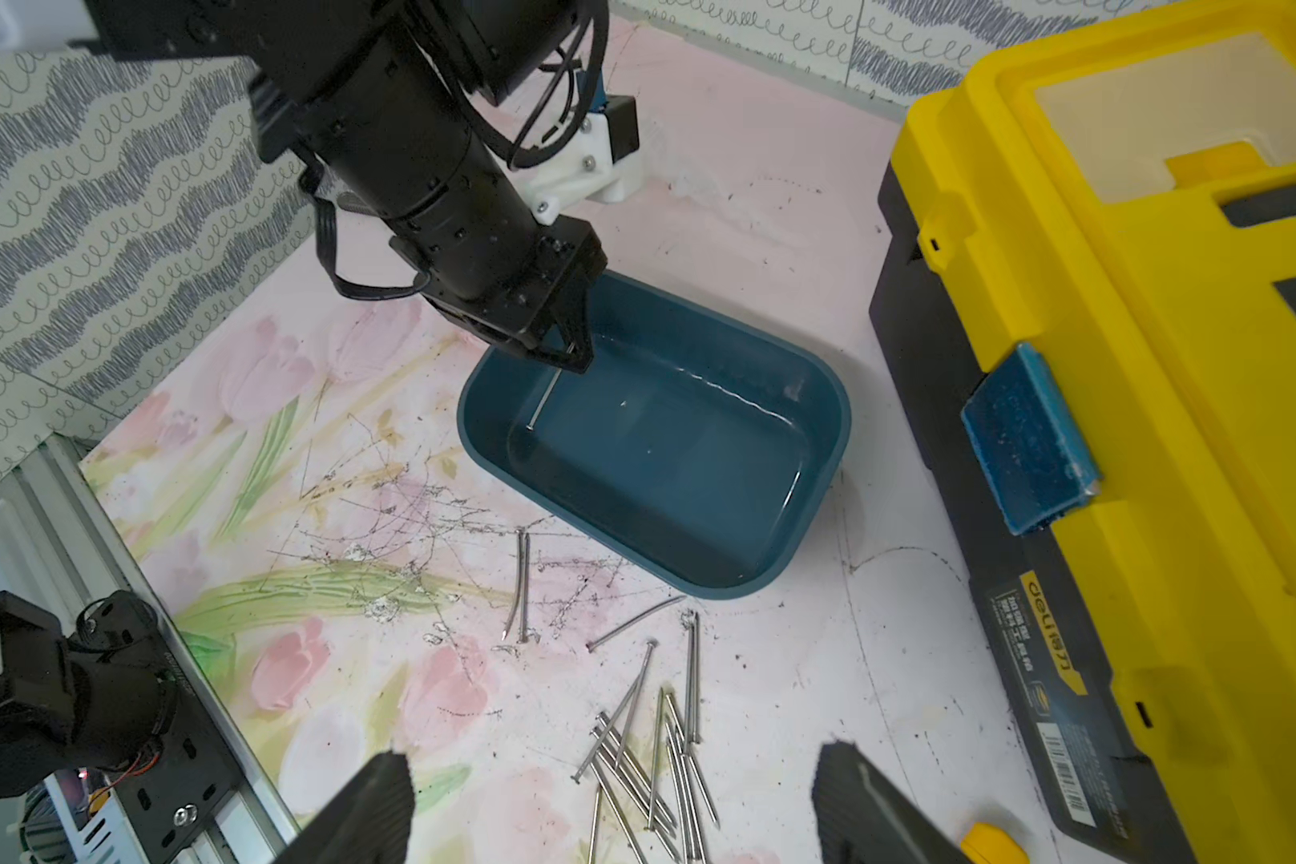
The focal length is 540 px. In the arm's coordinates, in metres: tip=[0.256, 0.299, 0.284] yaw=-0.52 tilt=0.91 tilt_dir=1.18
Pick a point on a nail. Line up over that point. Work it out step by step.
Nail: at (639, 853)
Spot straight below the gripper: (675, 749)
Gap right in the image: about -0.024 m
Gap up in the image: about -0.052 m
Image right, in the arm's axes = (cos(yaw), sin(yaw)) = (cos(-0.52), sin(-0.52)) = (0.868, -0.497)
Image up, in the arm's axes = (-sin(yaw), cos(yaw)) = (0.497, 0.868)
Move = gap right * image right + gap up * image up = -0.024 * (0.868, -0.497) + (-0.052) * (0.497, 0.868) = (-0.047, -0.033) m
Goal = tip + move = (0.256, 0.299) + (-0.047, -0.033) = (0.209, 0.266) m
Distance to move = sqrt((-0.047)^2 + (-0.033)^2) = 0.057 m
Lined up already (within 0.02 m)? 0.057 >= 0.02, so no
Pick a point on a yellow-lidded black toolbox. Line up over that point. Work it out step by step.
Yellow-lidded black toolbox: at (1136, 195)
Spot straight below the gripper: (675, 749)
Gap right in the image: about 0.201 m
Gap up in the image: about 0.194 m
Image right, in the arm's axes = (cos(yaw), sin(yaw)) = (cos(-0.52), sin(-0.52)) = (0.868, -0.497)
Image up, in the arm's axes = (-sin(yaw), cos(yaw)) = (0.497, 0.868)
Move = gap right * image right + gap up * image up = 0.201 * (0.868, -0.497) + 0.194 * (0.497, 0.868) = (0.271, 0.068) m
Goal = tip + move = (0.256, 0.299) + (0.271, 0.068) = (0.527, 0.367) m
Distance to move = sqrt(0.271^2 + 0.068^2) = 0.279 m
Lined up already (within 0.02 m)? 0.279 >= 0.02, so no
